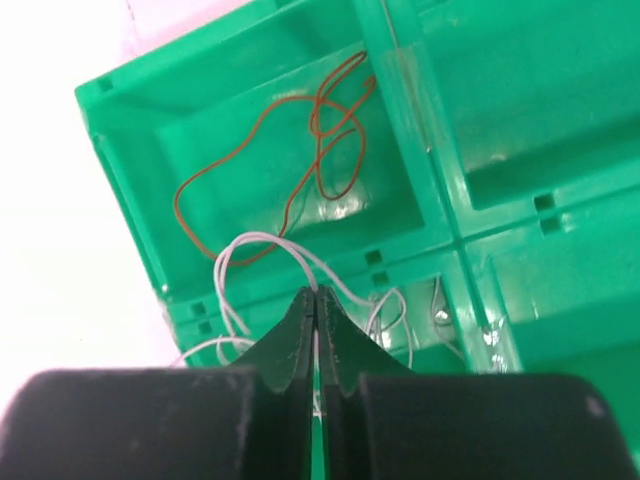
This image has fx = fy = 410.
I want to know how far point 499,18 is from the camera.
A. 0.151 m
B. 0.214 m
B. 0.214 m
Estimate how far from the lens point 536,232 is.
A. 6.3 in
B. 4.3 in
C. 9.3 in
A. 6.3 in
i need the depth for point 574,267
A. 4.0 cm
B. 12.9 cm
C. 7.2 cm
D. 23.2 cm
D. 23.2 cm
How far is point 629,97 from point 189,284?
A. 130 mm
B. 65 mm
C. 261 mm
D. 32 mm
C. 261 mm
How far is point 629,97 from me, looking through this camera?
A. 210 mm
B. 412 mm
A. 210 mm
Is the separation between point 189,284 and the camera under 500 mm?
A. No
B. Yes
B. Yes
